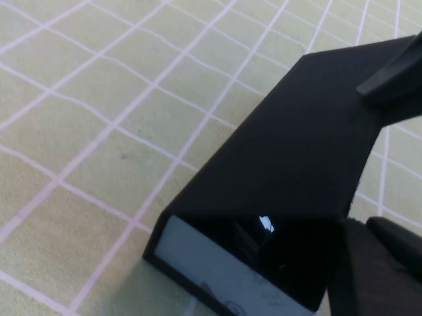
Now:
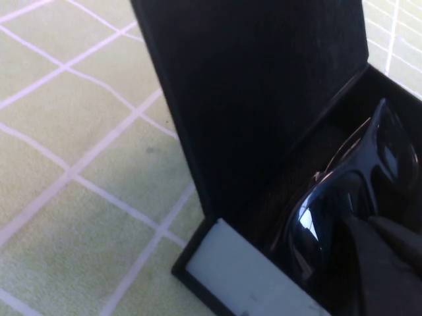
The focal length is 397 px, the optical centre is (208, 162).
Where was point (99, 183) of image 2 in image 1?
[80, 187]
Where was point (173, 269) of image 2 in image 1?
[143, 254]
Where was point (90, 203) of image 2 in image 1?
[73, 203]
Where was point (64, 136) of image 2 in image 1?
[51, 150]
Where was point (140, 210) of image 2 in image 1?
[116, 207]
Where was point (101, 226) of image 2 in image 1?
[82, 221]
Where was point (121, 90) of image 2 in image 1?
[99, 107]
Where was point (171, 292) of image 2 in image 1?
[141, 270]
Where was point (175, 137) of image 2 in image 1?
[146, 144]
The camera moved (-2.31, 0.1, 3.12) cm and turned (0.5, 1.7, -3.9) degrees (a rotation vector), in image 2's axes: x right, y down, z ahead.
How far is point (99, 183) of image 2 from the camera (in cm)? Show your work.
In image 1: (80, 187)
Lens distortion: small
Without the rotation = (80, 187) rotated by (-0.5, -1.7, 3.9) degrees = (65, 181)
Parallax in x = 65 - 99 = -34 px
Pixels from centre = 65 - 208 = -143 px
Depth = (focal length · move right - pixels from centre · move ahead) / parallax = (397 · (-2.31) - (-143) · 3.12) / (-34) = (-917.07 - (-446.16)) / (-34) = -470.91 / (-34) = 13.9 cm
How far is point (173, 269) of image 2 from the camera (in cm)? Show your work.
In image 1: (143, 254)
Lens distortion: small
Without the rotation = (143, 254) rotated by (-0.5, -1.7, 3.9) degrees = (124, 253)
Parallax in x = 124 - 173 = -49 px
Pixels from centre = 124 - 208 = -84 px
Depth = (focal length · move right - pixels from centre · move ahead) / parallax = (397 · (-2.31) - (-84) · 3.12) / (-49) = (-917.07 - (-262.08)) / (-49) = -654.99 / (-49) = 13.4 cm
